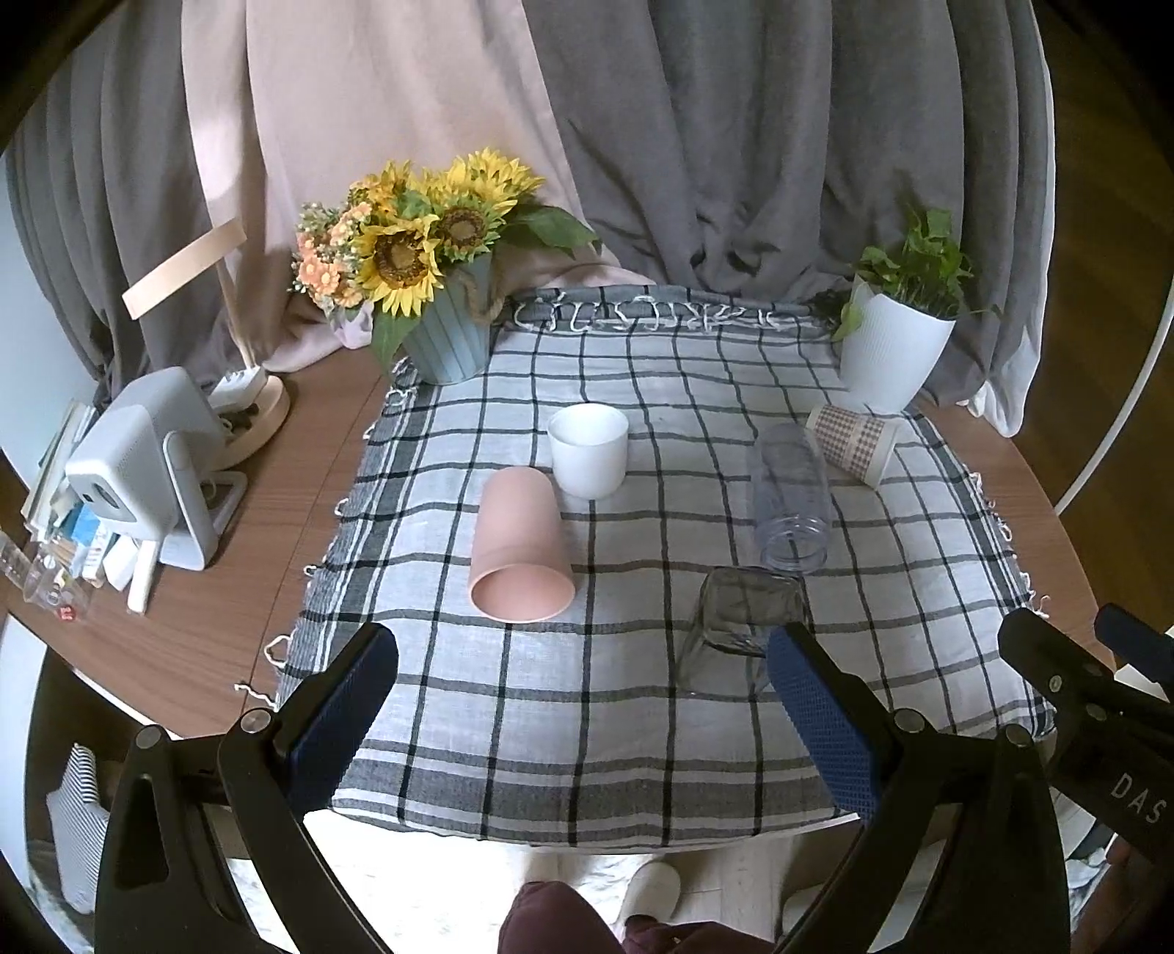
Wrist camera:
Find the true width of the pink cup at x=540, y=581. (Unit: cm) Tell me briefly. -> The width of the pink cup at x=540, y=581 is 6.5cm.
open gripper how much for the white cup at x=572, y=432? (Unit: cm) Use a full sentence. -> The real width of the white cup at x=572, y=432 is roughly 6.3cm.
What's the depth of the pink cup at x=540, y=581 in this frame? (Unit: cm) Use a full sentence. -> Along the camera's viewing axis, the pink cup at x=540, y=581 is 32.4cm out.
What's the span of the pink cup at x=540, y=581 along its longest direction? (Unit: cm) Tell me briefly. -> End to end, the pink cup at x=540, y=581 spans about 12.2cm.
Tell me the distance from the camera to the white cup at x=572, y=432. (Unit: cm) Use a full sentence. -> In camera coordinates, the white cup at x=572, y=432 has a depth of 40.1cm.
